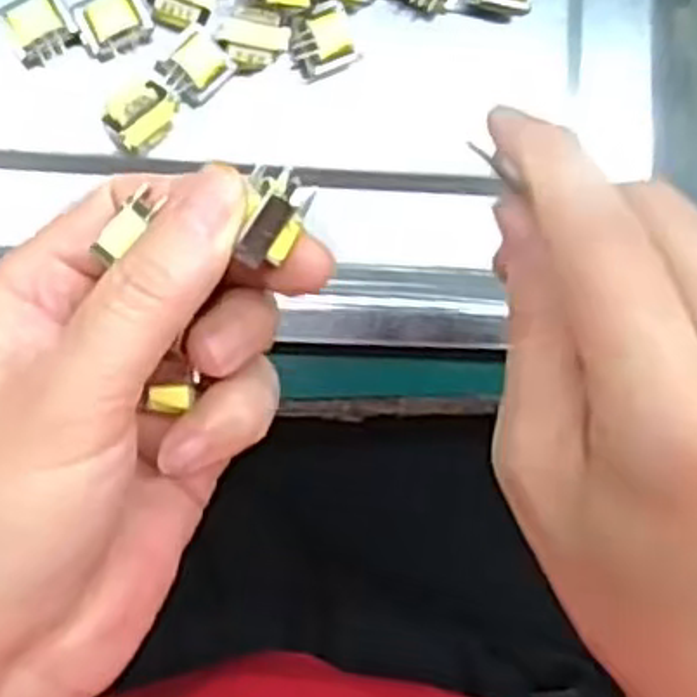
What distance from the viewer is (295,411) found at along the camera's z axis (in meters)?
0.334

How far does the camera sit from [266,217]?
0.220 metres

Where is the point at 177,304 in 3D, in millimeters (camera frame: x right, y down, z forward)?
(-35, -9, 216)

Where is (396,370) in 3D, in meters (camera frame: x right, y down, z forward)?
(0.015, 0.006, 0.352)

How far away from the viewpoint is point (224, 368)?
0.236 meters

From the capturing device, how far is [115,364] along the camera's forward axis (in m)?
0.211

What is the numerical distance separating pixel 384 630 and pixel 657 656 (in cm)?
20.1

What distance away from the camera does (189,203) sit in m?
0.217

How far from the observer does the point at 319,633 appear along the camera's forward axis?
1.372 ft

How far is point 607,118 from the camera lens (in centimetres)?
34.7

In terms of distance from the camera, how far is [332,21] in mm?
310

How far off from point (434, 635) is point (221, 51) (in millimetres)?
241

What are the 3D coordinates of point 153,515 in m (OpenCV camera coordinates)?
(-0.046, 0.039, 0.250)

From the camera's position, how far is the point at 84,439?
0.689 feet
